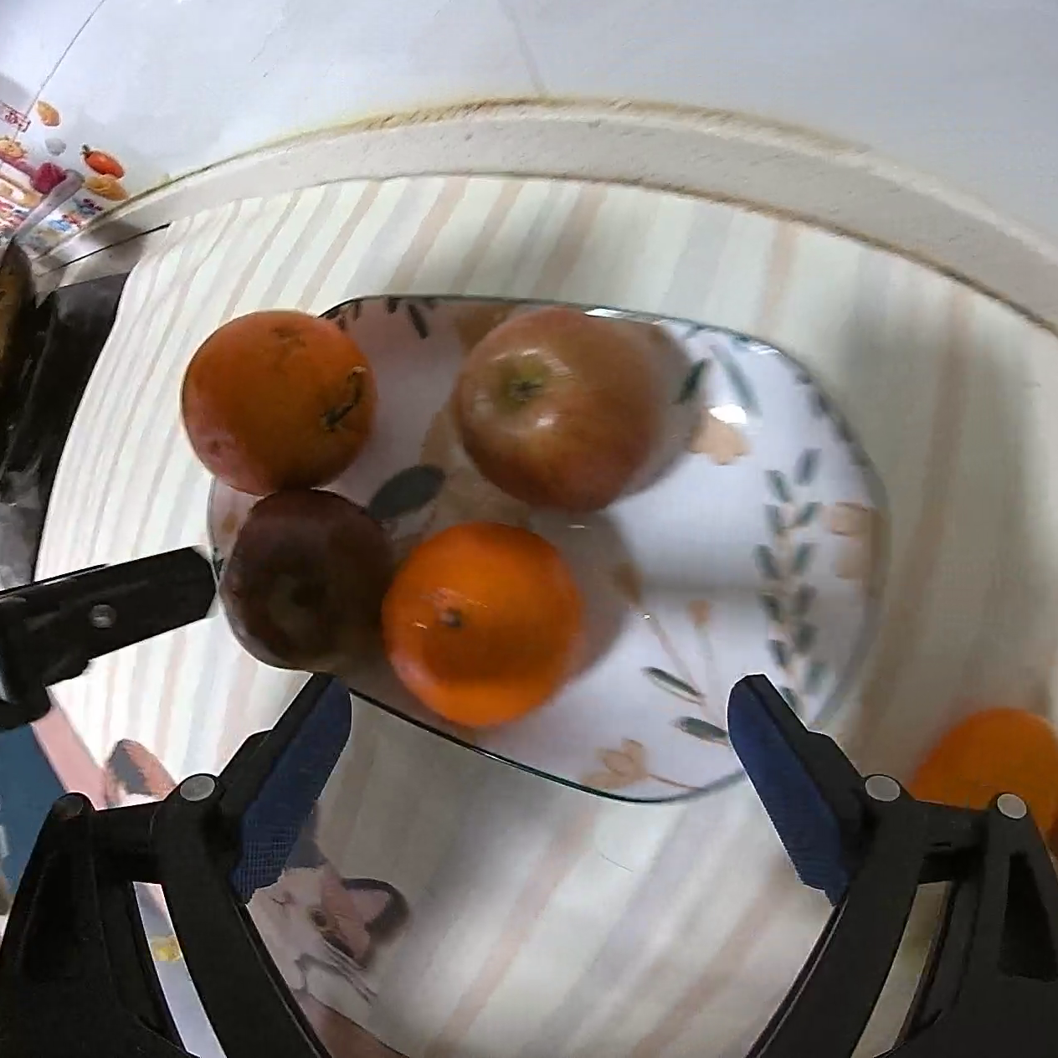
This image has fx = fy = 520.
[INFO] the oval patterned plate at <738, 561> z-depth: 6.3 inches
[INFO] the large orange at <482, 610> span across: 2.3 inches
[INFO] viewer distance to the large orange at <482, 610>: 5.2 inches
